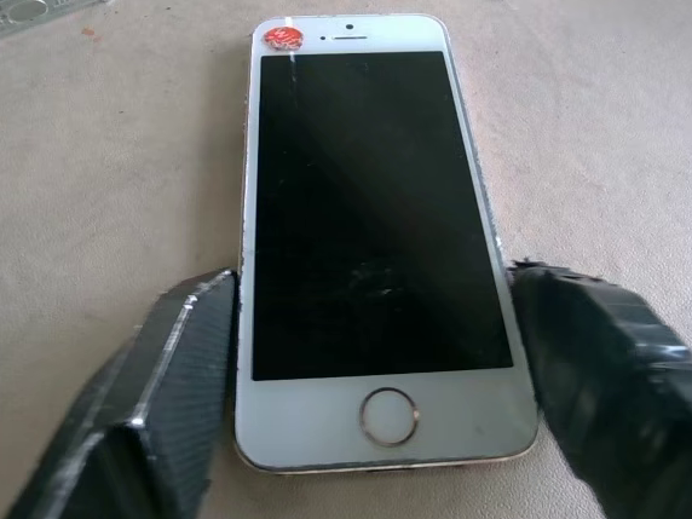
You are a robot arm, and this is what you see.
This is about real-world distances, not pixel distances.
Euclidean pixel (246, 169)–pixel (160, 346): 0.06m
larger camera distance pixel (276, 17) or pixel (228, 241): pixel (276, 17)
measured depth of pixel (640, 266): 0.12m
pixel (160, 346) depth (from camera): 0.07m
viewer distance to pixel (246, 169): 0.11m
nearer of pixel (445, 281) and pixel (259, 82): pixel (445, 281)
